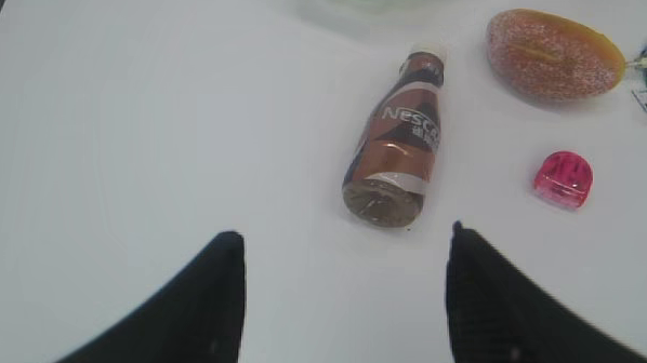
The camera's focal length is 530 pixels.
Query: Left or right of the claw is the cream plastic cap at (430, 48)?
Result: right
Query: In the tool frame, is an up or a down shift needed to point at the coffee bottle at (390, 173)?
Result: down
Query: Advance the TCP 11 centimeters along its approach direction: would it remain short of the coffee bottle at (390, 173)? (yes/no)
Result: yes
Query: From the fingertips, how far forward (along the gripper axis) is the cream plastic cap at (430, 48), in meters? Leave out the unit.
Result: 0.341
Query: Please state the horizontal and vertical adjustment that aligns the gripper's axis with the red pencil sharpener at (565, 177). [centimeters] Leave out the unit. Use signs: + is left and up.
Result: -16.5, -10.4
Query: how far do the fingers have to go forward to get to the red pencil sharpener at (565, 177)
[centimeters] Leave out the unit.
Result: 25.7
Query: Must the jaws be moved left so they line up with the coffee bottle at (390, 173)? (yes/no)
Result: no
